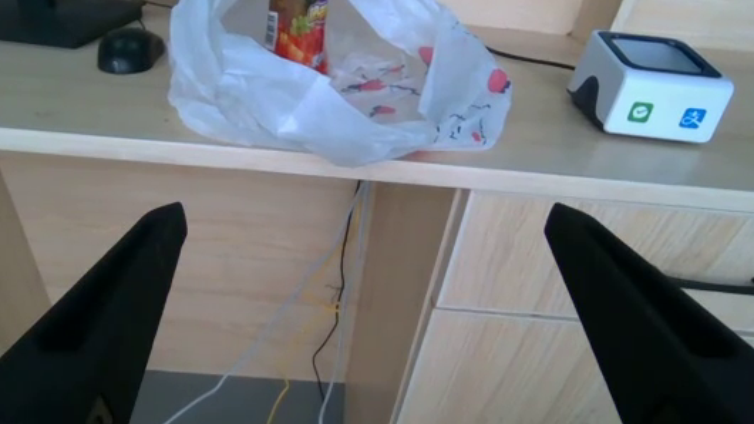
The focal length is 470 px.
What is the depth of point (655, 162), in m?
0.39
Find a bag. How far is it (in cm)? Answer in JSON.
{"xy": [390, 20], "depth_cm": 48.3}
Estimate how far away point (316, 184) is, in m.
0.91
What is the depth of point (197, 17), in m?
0.36
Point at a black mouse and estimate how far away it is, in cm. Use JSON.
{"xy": [131, 47], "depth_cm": 46.1}
